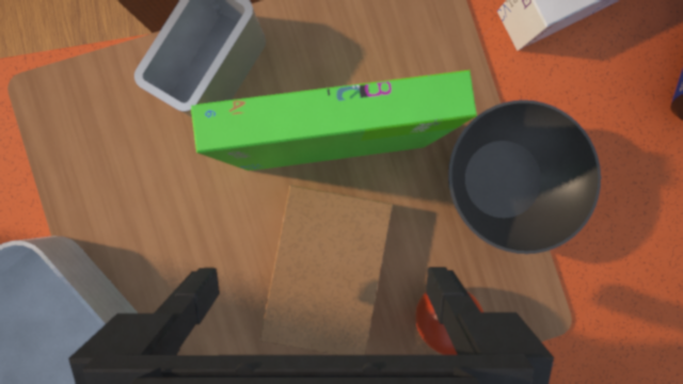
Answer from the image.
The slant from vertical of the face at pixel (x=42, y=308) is 90°.
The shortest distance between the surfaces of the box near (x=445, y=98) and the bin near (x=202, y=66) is 0.022 m.
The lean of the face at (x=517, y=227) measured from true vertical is 45°.
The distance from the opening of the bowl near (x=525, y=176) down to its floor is 0.024 m.
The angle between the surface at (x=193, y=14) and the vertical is 0°.
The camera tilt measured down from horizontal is 88°.
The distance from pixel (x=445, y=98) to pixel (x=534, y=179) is 0.115 m.
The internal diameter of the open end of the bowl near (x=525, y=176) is 0.085 m.
